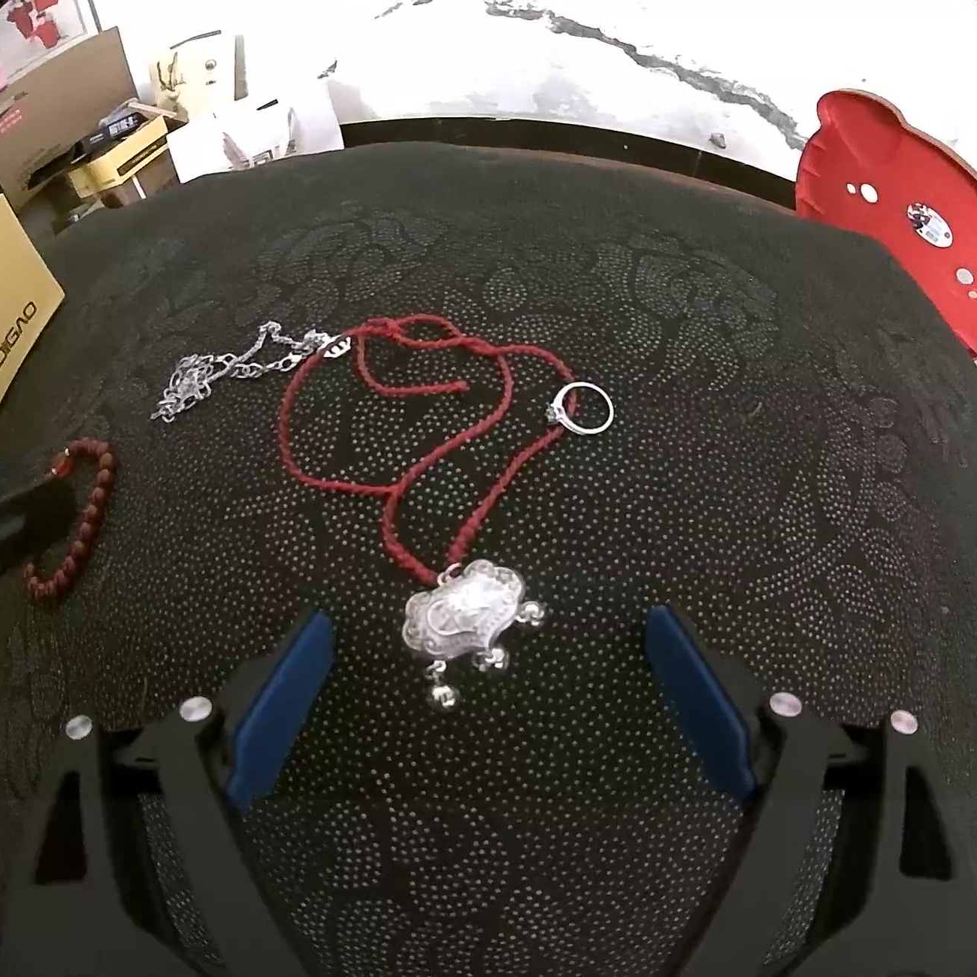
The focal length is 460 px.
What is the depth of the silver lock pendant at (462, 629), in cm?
11.4
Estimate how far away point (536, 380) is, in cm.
15.3
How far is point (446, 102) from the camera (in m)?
1.01
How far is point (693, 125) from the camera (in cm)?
93.3
